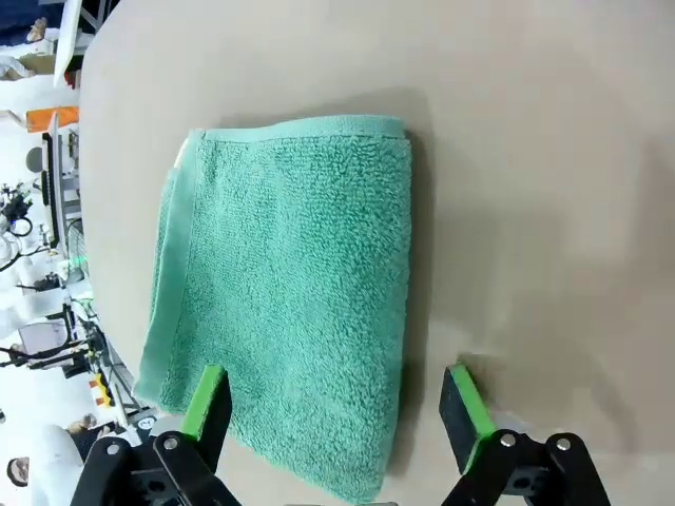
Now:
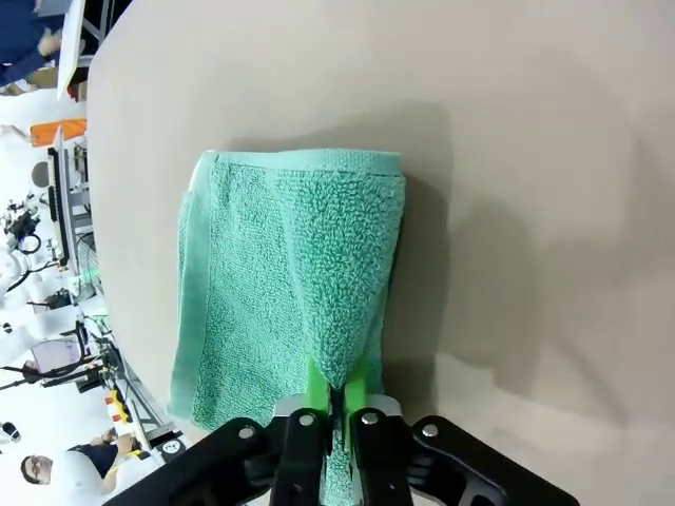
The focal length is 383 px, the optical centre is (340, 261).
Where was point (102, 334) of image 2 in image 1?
[89, 317]
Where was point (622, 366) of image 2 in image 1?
[497, 319]
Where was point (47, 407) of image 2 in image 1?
[33, 390]
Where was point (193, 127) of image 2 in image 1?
[168, 115]
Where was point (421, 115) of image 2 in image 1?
[332, 104]
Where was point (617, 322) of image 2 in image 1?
[488, 277]
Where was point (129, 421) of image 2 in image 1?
[111, 405]
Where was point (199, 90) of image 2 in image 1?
[174, 83]
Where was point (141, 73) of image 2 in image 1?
[129, 65]
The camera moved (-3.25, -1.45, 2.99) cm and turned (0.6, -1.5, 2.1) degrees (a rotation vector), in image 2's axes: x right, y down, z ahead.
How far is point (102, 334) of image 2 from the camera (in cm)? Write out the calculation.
In image 1: (89, 317)
Lens distortion: too large to triangulate
Depth ≈ 150.1 cm
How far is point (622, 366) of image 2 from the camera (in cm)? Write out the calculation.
In image 1: (497, 319)
Lens distortion: too large to triangulate
Depth ≈ 9.9 cm
